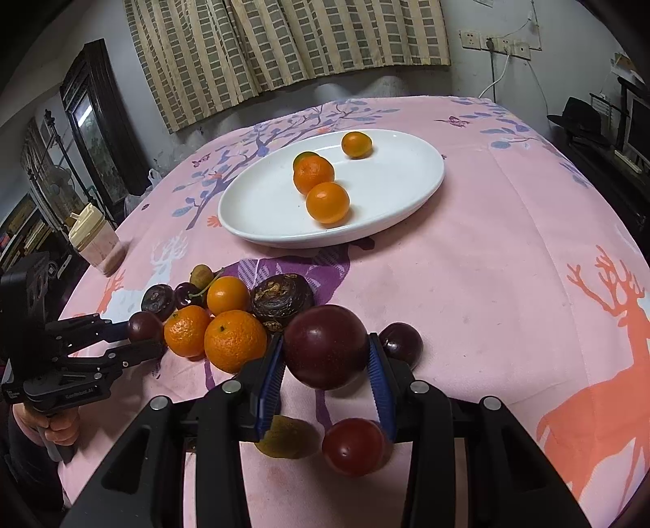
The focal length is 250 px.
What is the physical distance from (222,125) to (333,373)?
1.390 m

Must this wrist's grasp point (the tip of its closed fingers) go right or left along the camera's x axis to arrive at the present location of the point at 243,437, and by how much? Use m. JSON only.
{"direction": "left", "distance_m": 0.027}

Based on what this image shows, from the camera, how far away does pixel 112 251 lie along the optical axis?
320 mm

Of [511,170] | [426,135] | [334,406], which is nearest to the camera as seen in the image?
[334,406]

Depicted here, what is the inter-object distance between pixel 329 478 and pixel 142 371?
18.8 centimetres

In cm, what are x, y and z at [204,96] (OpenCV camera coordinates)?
(-60.9, -90.0, 89.8)

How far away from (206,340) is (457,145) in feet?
1.262

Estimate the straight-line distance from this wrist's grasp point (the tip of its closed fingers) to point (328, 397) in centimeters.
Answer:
3.5

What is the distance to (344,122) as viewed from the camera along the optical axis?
1.477ft

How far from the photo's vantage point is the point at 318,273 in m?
0.199

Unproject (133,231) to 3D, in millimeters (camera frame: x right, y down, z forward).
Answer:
(-404, -96, 402)

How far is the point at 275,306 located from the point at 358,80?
109.3cm

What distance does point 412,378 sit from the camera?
0.268 feet

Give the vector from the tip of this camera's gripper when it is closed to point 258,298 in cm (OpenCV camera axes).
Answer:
(-4.8, -2.2, 4.0)

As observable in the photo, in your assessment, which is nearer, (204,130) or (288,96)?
(288,96)

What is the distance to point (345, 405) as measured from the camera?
0.423 feet

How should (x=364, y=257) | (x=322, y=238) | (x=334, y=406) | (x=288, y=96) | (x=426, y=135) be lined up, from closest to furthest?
(x=334, y=406) < (x=322, y=238) < (x=364, y=257) < (x=426, y=135) < (x=288, y=96)

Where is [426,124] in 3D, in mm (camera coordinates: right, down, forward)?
(184, -280, 373)

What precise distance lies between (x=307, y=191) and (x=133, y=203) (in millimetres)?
1301

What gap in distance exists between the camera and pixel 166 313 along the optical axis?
0.211 meters

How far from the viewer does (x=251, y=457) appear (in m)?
0.115

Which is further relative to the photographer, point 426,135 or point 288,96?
point 288,96

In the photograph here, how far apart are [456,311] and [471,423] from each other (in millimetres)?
96

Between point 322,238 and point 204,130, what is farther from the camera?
point 204,130

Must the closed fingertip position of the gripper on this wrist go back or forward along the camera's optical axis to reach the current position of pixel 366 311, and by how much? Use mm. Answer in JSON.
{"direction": "forward", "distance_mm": 37}

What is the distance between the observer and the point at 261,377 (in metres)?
0.082

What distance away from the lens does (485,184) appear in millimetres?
217
